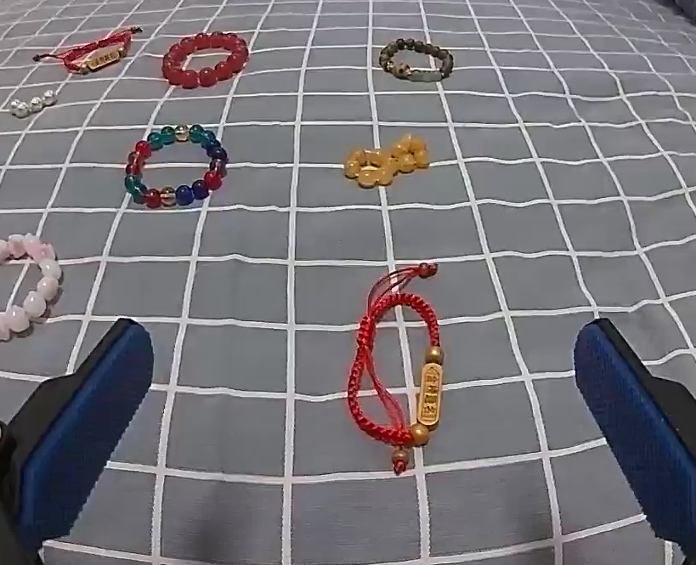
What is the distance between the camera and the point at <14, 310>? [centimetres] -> ~21.6 centimetres
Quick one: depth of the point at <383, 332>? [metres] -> ~0.232 metres
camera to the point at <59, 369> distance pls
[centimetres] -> ~20.7 centimetres
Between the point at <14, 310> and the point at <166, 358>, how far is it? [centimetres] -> ~8.3 centimetres
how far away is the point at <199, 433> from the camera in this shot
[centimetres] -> ~19.7 centimetres
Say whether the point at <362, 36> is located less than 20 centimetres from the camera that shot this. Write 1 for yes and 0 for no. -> 0
